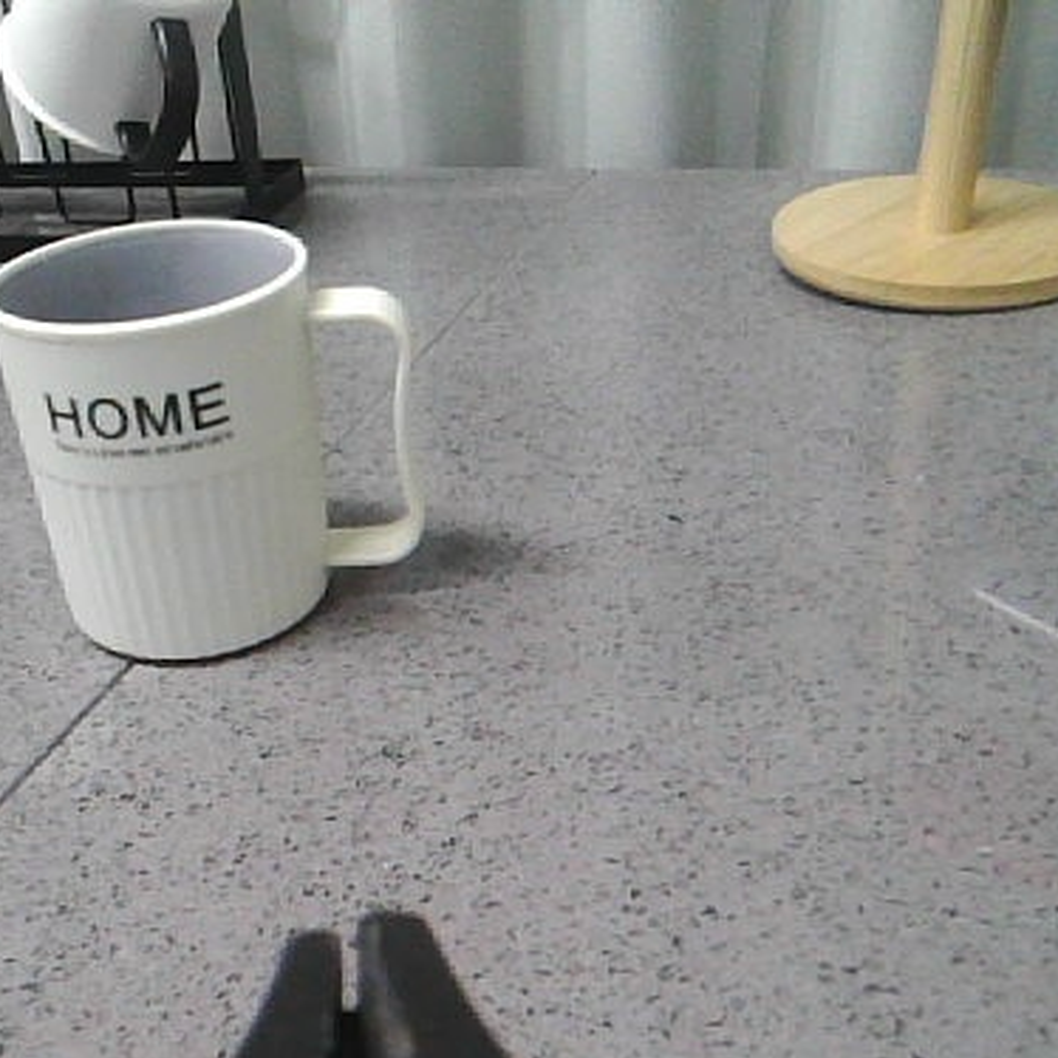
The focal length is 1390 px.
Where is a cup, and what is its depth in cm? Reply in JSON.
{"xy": [151, 340], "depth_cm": 32.1}
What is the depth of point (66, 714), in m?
0.362
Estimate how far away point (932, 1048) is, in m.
0.250
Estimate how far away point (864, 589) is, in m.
0.373
